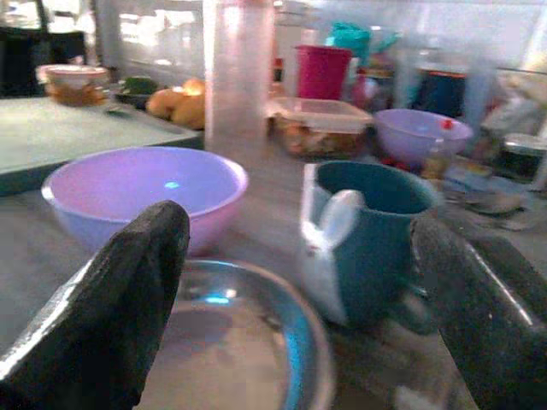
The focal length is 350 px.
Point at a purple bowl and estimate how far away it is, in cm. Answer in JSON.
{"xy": [94, 191], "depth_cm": 26.7}
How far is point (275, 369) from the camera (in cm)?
16.5
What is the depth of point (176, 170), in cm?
30.7
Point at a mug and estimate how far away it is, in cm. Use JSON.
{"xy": [360, 207], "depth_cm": 17.6}
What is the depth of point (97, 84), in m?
0.613
